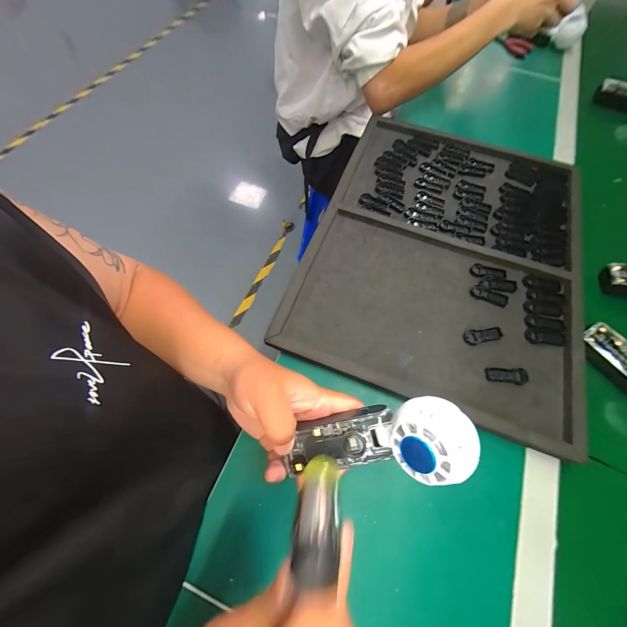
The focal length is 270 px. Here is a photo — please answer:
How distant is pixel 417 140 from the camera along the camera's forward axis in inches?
22.24

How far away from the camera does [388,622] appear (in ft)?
0.913

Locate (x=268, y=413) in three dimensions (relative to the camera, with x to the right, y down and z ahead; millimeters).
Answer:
(-38, 86, 230)

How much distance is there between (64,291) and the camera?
21.0 centimetres

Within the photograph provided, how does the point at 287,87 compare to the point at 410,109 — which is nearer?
the point at 410,109

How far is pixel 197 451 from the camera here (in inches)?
12.08

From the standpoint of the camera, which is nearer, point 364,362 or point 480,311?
point 364,362

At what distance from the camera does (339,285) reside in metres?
0.427

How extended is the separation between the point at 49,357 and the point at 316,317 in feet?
0.956

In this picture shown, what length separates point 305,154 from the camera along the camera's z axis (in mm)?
818

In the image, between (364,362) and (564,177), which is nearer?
(364,362)

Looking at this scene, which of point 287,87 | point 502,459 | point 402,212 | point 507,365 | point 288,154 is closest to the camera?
point 502,459

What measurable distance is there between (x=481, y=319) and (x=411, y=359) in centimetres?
13.2

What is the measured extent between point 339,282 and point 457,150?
39.9 centimetres

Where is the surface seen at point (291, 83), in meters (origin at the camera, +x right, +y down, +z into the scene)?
(-0.055, -0.582, 0.682)

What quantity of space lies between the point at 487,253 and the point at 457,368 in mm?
211

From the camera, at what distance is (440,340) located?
0.394 metres

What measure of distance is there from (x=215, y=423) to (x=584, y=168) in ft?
3.787

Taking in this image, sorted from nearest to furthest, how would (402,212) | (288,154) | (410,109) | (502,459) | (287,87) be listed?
1. (502,459)
2. (402,212)
3. (410,109)
4. (287,87)
5. (288,154)

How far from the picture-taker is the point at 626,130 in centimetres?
70.0

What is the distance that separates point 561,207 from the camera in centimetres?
50.0

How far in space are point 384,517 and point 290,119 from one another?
88.1cm

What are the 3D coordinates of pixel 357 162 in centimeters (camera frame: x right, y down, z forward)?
(8.7, -29.9, 53.5)
